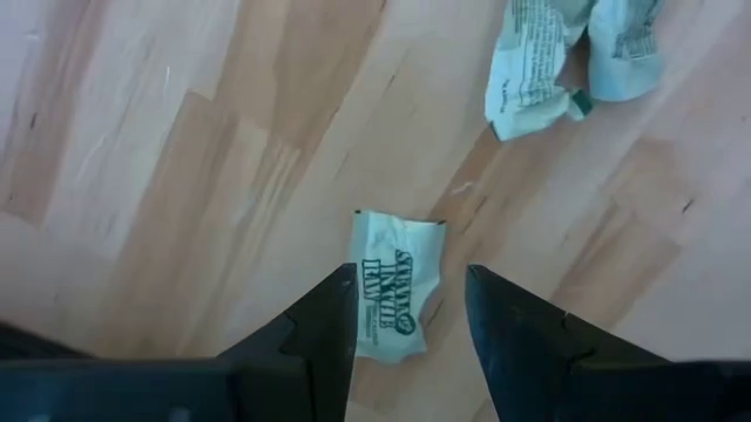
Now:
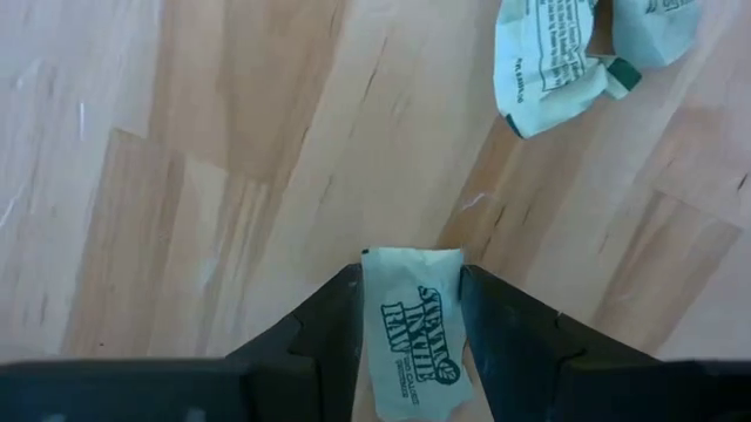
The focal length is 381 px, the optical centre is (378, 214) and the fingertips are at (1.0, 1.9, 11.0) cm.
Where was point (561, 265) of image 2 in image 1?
[525, 253]
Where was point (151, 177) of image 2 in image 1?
[211, 131]
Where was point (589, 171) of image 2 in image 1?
[559, 178]
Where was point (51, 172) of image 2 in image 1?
[135, 118]
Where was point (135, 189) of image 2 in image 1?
[197, 138]
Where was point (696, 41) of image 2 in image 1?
[658, 85]
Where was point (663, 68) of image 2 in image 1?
[624, 103]
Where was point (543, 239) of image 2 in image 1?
[514, 229]
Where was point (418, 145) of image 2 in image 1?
[422, 137]
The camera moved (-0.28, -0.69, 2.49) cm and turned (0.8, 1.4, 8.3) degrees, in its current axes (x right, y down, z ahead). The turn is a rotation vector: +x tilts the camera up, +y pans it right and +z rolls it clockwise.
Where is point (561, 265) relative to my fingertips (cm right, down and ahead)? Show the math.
Match in image 1: (525, 253)
Lens distortion: small
With the camera's turn undone = (525, 253) rotated by (-0.8, -1.4, -8.3) degrees = (519, 237)
Parallax in x = 519 - 561 = -42 px
Pixels from centre = 519 - 378 = 141 px
Depth = (focal length × move right - pixels from centre × move ahead) / parallax = (381 × (-0.28) - 141 × 2.49) / (-42) = (-106.68 - 351.09) / (-42) = -457.77 / (-42) = 10.9 cm
Right of the camera = (x - centre x) × depth / focal length = (561 - 378) × 10.9 / 381 = 5.2 cm
Down from the camera = (y - centre y) × depth / focal length = (265 - 214) × 10.9 / 381 = 1.5 cm
From the fingertips = (right, down, depth) - fingertips = (5.2, 1.5, 10.9) - (1.0, 1.9, 11.0) = (4.2, -0.4, -0.1) cm
Between the fingers? maybe
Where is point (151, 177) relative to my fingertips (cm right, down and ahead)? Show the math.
Match in image 1: (211, 131)
Lens distortion: small
With the camera's turn undone = (211, 131) rotated by (-0.8, -1.4, -8.3) degrees = (190, 161)
Parallax in x = 190 - 151 = 39 px
Pixels from centre = 190 - 378 = -188 px
Depth = (focal length × move right - pixels from centre × move ahead) / parallax = (381 × (-0.28) - (-188) × 2.49) / 39 = (-106.68 - (-468.12)) / 39 = 361.44 / 39 = 9.3 cm
Right of the camera = (x - centre x) × depth / focal length = (151 - 378) × 9.3 / 381 = -5.5 cm
Down from the camera = (y - centre y) × depth / focal length = (177 - 214) × 9.3 / 381 = -0.9 cm
From the fingertips = (right, down, depth) - fingertips = (-5.5, -0.9, 9.3) - (1.0, 1.9, 11.0) = (-6.5, -2.8, -1.7) cm
Between the fingers? no
